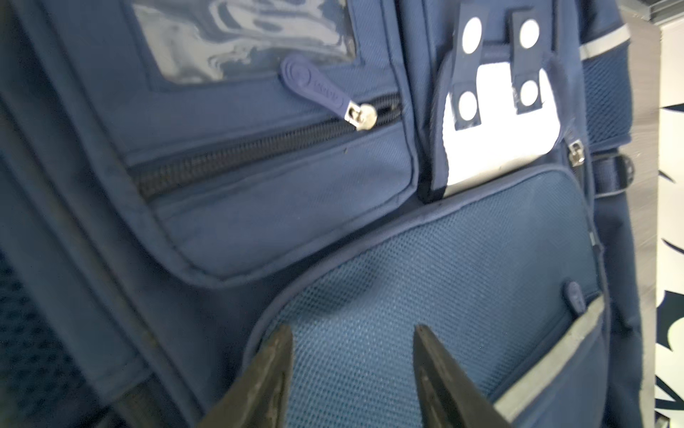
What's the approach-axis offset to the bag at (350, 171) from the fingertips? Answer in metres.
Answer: 0.044
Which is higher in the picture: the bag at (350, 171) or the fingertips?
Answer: The bag at (350, 171)
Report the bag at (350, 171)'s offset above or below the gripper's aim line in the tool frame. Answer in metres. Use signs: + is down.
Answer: -0.051
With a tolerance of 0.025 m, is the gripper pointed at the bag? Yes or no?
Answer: No
